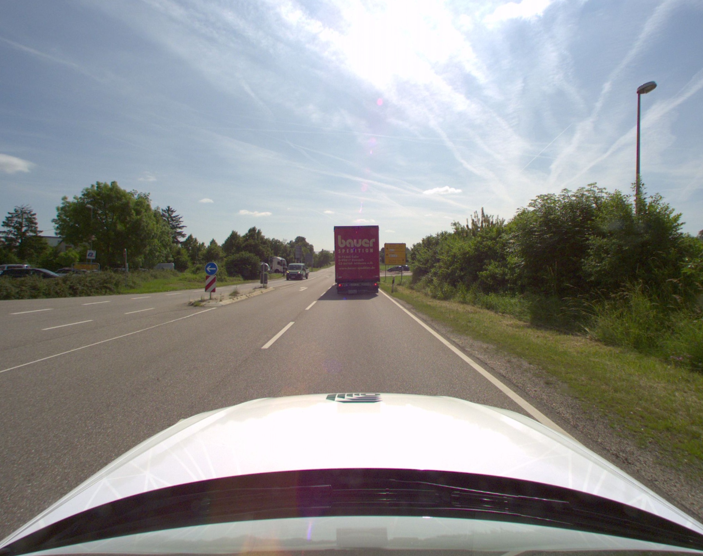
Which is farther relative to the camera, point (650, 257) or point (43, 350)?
point (650, 257)

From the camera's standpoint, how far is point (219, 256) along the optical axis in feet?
206

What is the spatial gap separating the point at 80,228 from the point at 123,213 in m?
3.34

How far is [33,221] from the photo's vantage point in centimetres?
6624

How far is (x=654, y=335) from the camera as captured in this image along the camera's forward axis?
5.94 m

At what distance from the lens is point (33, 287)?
17.8 m

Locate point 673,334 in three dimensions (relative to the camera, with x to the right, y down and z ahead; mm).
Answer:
(5466, 946, 5704)

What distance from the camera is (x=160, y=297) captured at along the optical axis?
1855 centimetres

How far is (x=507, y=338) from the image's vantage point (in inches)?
286

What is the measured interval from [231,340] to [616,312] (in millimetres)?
8072

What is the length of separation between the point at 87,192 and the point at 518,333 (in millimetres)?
30668

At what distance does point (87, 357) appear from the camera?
231 inches

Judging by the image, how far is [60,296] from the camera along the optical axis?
59.9 feet

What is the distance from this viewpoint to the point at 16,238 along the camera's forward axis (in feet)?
213

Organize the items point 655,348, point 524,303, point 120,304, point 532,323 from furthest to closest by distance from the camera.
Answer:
point 120,304
point 524,303
point 532,323
point 655,348

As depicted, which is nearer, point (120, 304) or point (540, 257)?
point (540, 257)

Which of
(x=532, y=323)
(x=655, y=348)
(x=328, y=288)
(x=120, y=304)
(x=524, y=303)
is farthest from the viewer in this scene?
(x=328, y=288)

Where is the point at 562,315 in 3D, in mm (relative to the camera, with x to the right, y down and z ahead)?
(5424, 941, 8594)

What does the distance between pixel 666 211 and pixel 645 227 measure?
0.78 metres

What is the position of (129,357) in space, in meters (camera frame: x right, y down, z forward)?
(-3.89, 1.37, 5.83)

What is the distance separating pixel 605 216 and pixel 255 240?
6443 centimetres

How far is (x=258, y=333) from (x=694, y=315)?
840 centimetres

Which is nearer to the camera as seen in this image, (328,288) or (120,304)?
(120,304)
